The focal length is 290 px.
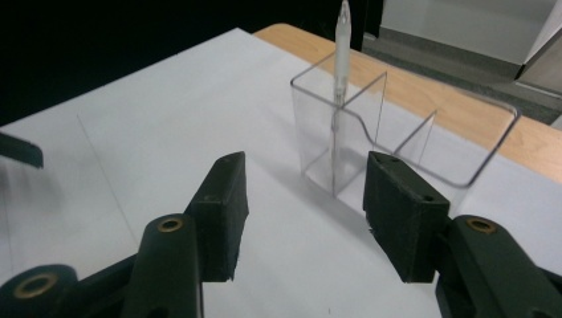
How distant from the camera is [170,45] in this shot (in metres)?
0.887

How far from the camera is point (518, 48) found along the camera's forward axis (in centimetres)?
126.3

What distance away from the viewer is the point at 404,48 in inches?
64.85

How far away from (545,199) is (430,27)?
5.143 ft

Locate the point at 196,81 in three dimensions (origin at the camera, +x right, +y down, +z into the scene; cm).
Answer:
(-12.0, -11.0, 41.3)

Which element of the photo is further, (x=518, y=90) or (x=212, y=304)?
(x=518, y=90)

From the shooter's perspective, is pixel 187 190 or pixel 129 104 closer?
pixel 187 190

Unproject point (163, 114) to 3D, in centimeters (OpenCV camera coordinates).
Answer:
(-14.9, -5.6, 36.7)

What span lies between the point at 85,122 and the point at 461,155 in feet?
1.446

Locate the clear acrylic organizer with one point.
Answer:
(371,126)

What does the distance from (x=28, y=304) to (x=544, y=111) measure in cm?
162.0

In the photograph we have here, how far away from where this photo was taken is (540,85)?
1.286m

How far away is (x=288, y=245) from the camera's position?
8.94 inches

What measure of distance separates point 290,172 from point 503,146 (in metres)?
0.223

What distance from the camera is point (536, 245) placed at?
0.674 feet

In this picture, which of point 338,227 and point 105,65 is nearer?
point 338,227

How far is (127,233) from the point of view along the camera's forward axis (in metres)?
0.252

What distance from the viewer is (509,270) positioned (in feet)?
0.173
